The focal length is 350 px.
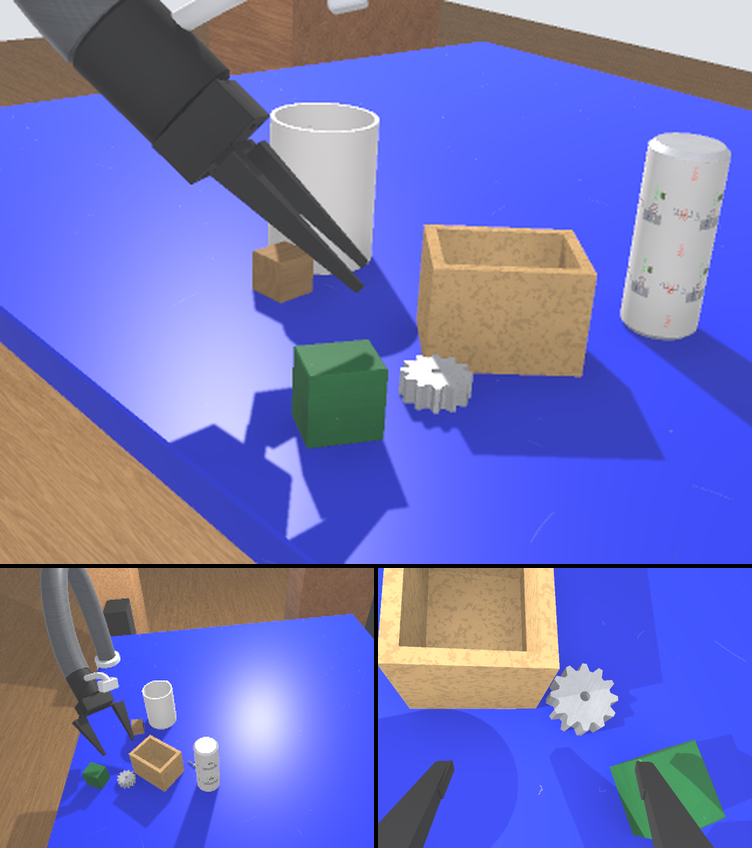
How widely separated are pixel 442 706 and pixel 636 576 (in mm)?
176

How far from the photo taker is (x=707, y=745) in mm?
245

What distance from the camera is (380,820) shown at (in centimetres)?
18.7

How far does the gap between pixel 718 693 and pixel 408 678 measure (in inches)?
8.36

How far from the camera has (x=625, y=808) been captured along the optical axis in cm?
21.6

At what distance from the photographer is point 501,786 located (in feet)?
0.675

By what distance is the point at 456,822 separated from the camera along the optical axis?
19.5 cm

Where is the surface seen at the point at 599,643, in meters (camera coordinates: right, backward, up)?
(0.025, -0.246, 0.046)

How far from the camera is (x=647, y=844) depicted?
217 millimetres

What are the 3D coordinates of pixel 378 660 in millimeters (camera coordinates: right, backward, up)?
(-74, -139, 19)

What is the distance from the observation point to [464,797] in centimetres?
19.9

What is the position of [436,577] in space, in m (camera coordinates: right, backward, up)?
(-0.084, -0.227, 0.085)

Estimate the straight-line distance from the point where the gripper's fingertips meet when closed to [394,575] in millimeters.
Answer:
104

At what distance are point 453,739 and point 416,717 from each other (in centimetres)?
2.5

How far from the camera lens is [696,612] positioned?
0.274 meters

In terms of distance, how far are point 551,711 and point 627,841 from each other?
0.094 metres

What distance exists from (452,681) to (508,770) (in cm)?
6.9

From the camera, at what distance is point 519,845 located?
19.9cm

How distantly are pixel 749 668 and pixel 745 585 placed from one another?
0.077 m
